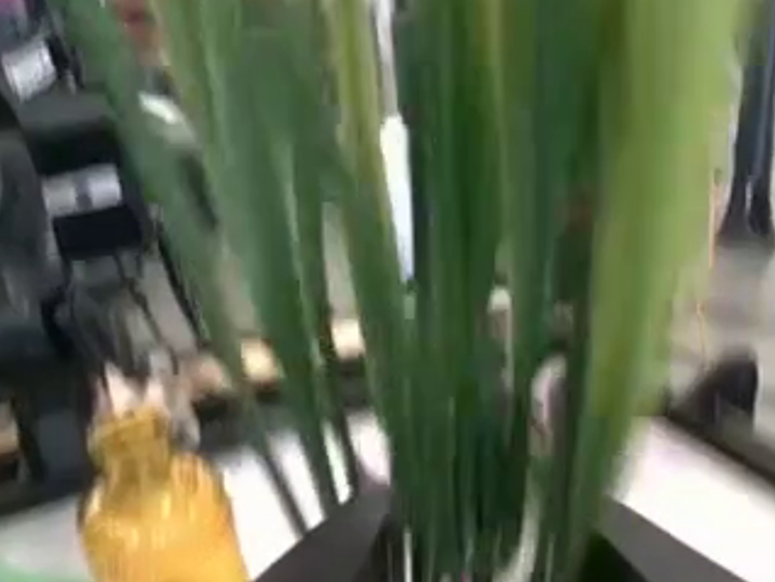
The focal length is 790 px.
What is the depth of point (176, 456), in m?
0.338
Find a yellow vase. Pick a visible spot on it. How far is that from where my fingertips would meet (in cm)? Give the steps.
Where the fingertips would meet: pixel (482, 526), depth: about 10.9 cm
Yellow vase: pixel (162, 544), depth: about 32.2 cm
Forward = object depth - fingertip depth = 32.2 - 10.9 = 21.3 cm
Right of the fingertips: about -11.0 cm
Down from the fingertips: about 4.4 cm
Distance = sqrt(forward^2 + right^2 + down^2) = sqrt(21.3^2 + (-11.0)^2 + 4.4^2) = 24.4 cm
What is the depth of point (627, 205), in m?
0.076
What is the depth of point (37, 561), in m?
0.463
